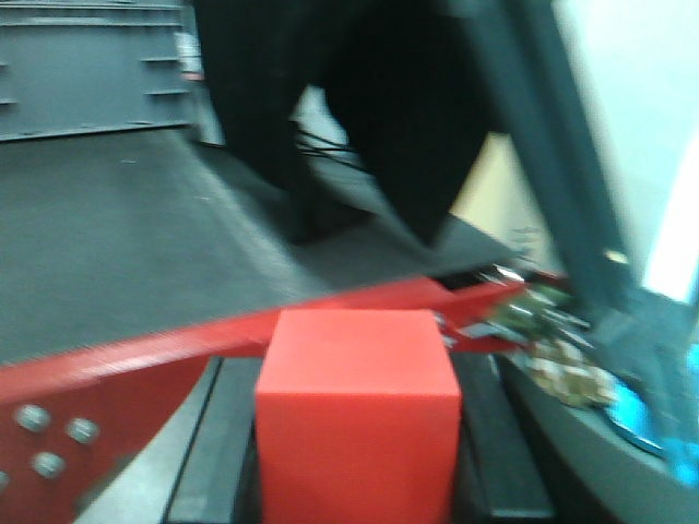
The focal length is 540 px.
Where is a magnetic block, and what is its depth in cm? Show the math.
Position in the image: (357, 395)
Edge pixels: (257, 417), (459, 417)
Span in pixels = 459 - 257 = 202 px
Real span ≈ 3.2 cm
Depth = focal length × real span / span in pixels = 540 × 3.2 / 202 = 8.6 cm
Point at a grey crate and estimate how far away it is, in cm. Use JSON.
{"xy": [85, 68], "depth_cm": 110.6}
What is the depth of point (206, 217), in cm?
76.5
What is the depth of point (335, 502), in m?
0.090
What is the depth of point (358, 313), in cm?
11.0
